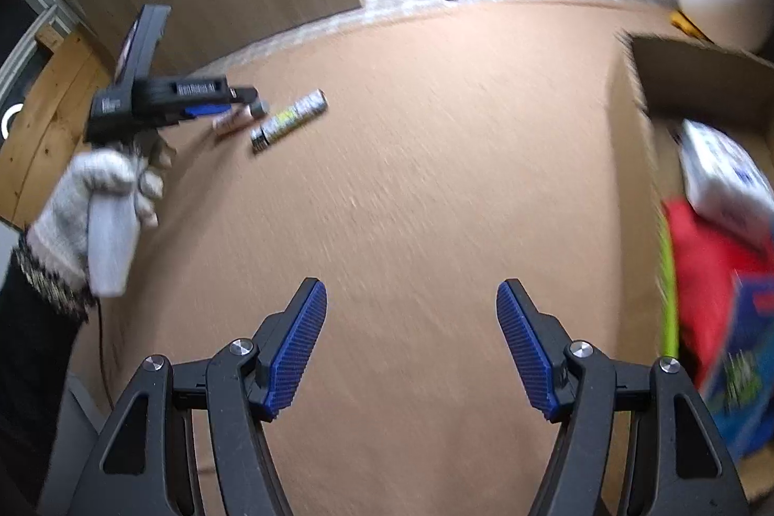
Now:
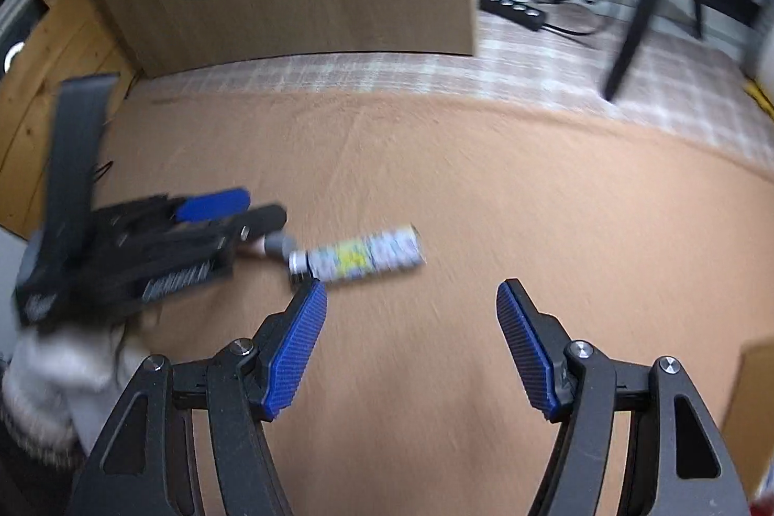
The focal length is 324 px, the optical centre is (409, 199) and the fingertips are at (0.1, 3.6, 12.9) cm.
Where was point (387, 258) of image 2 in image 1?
[305, 107]
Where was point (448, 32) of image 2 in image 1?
out of view
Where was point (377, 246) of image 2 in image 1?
[299, 104]
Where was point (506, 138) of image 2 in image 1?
[377, 37]
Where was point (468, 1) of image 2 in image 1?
out of view
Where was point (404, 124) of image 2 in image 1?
[318, 51]
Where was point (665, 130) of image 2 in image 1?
[494, 1]
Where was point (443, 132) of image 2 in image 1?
[340, 46]
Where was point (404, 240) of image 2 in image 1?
[314, 96]
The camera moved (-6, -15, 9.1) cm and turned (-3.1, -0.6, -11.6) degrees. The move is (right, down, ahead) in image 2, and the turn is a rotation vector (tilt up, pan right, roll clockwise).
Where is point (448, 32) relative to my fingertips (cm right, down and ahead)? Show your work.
Match in image 1: out of view, so can't triangulate
Depth by eye ≈ 24.2 cm
Right of the camera ≈ 3.2 cm
Down from the camera ≈ -13.9 cm
Offset = (right, down, depth) − fingertips = (3.2, -13.9, 24.2) − (0.1, 3.6, 12.9) = (3.1, -17.5, 11.3) cm
If I closed now, would that point be between the fingertips? no
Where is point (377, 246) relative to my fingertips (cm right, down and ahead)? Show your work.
Match in image 1: (299, 104)
Lens distortion: too large to triangulate
Depth by eye ≈ 18.6 cm
Right of the camera = (x − centre x) × depth ÷ focal length = (377 − 409) × 18.6 ÷ 324 = -1.8 cm
Down from the camera = (y − centre y) × depth ÷ focal length = (246 − 199) × 18.6 ÷ 324 = 2.7 cm
Offset = (right, down, depth) − fingertips = (-1.8, 2.7, 18.6) − (0.1, 3.6, 12.9) = (-1.9, -0.9, 5.7) cm
If I closed now, would that point be between the fingertips? no
